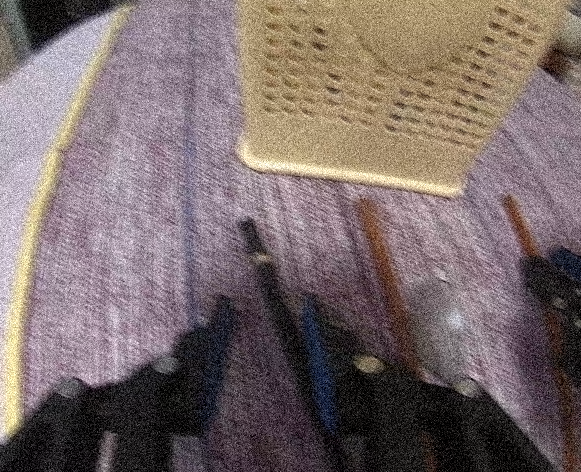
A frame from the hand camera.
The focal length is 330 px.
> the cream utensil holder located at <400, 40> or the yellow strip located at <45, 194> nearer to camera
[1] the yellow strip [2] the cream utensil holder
2
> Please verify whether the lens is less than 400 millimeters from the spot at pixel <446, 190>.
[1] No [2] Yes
2
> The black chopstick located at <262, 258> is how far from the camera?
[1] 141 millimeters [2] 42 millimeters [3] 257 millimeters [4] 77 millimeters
1
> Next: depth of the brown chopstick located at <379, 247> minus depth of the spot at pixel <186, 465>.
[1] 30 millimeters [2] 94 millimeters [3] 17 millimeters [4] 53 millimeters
4
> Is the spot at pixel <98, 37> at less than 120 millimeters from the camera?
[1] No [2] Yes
1
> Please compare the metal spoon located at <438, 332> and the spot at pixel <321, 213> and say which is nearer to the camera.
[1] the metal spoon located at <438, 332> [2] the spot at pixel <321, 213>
1
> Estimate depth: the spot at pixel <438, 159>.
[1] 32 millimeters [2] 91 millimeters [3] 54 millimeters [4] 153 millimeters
4
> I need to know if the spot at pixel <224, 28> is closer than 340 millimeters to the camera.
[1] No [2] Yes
2
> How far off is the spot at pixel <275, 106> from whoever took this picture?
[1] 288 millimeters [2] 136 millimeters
2
